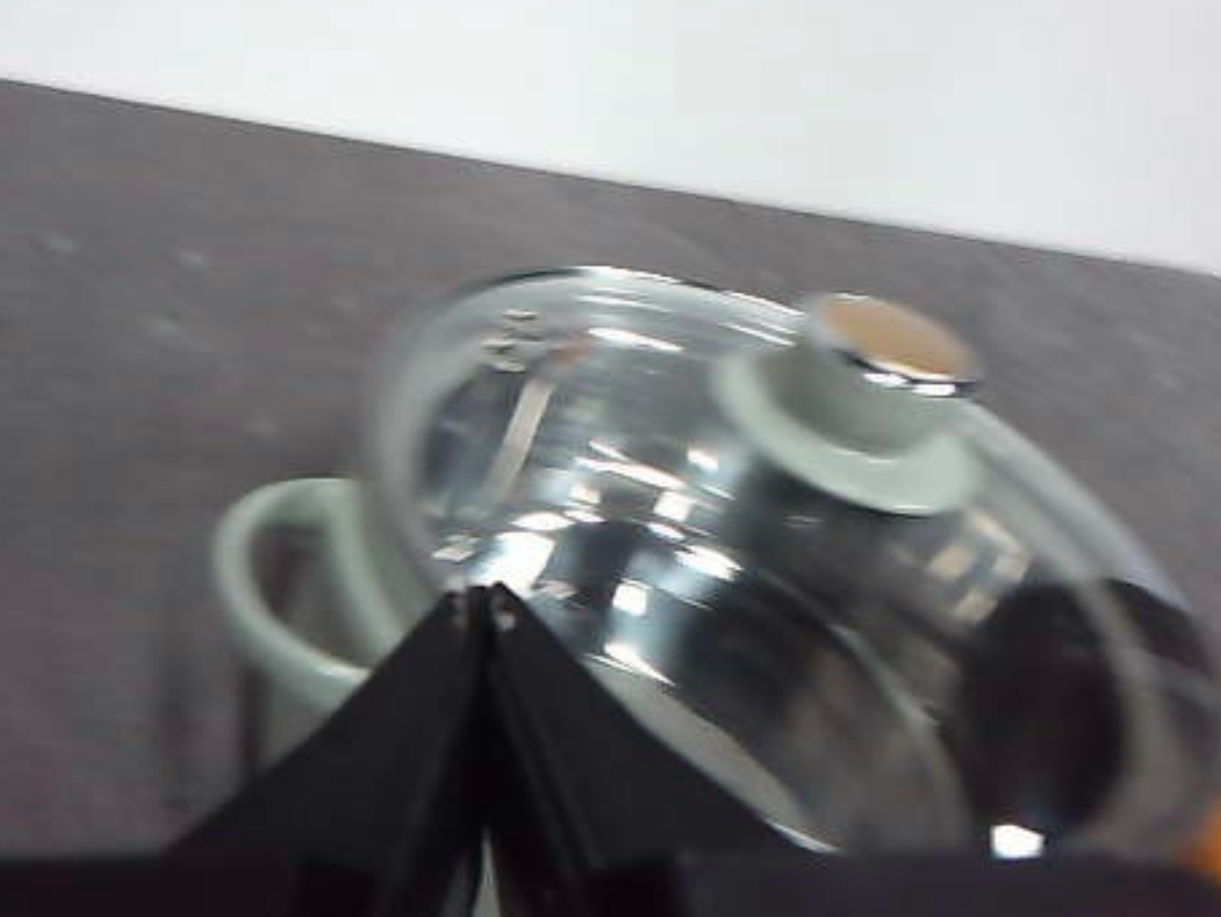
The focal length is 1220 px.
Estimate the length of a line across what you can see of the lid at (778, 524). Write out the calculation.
Actual size ≈ 23.2 cm
Edges: (430, 307), (1208, 792)
Size in the image = √((1208 − 430)² + (792 − 307)²) = 917 px
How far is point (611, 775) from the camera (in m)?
0.088
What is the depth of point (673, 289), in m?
0.424
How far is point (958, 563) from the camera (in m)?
0.386
